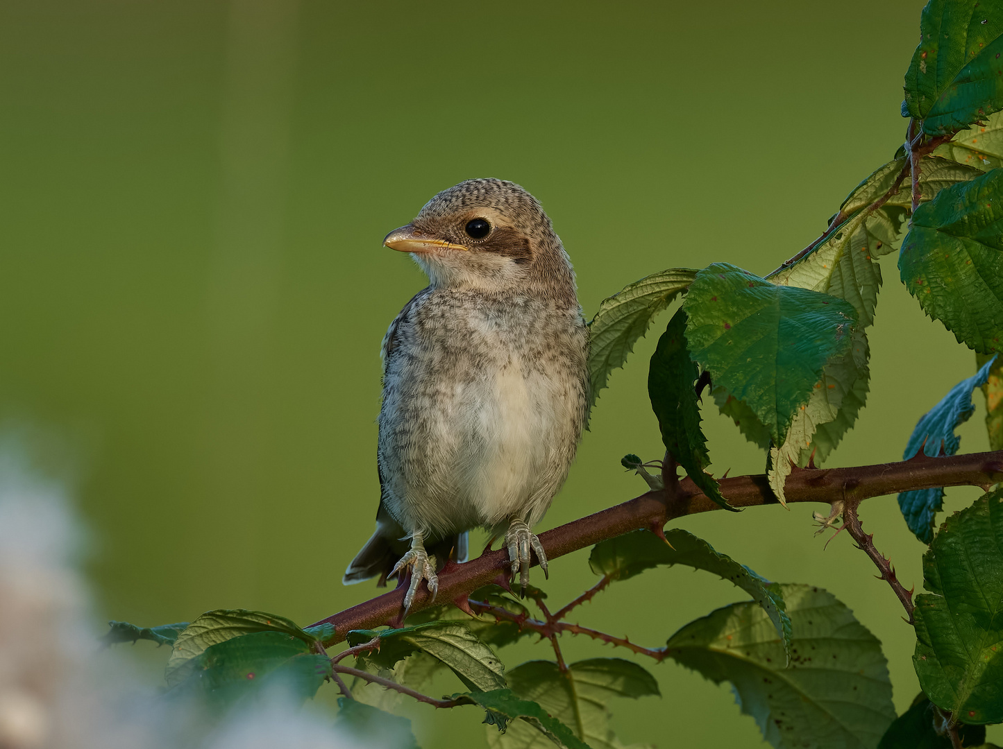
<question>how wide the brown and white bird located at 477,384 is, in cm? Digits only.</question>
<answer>5.7</answer>
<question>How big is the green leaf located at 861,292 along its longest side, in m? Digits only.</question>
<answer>0.079</answer>
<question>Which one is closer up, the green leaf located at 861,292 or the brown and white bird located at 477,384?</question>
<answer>green leaf</answer>
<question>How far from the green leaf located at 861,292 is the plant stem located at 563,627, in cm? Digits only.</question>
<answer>9.9</answer>
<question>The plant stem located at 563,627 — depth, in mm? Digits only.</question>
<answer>308</answer>
